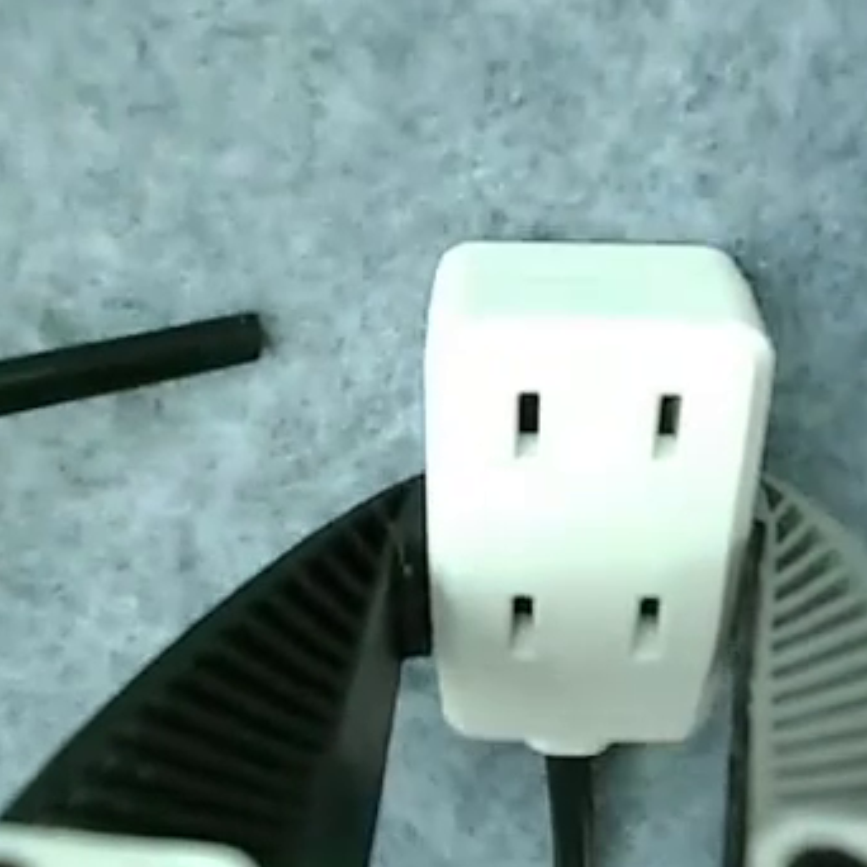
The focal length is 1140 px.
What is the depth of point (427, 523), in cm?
10.5
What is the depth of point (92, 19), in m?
0.10
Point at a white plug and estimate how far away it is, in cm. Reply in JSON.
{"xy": [594, 373], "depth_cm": 9.3}
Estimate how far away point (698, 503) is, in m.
0.10
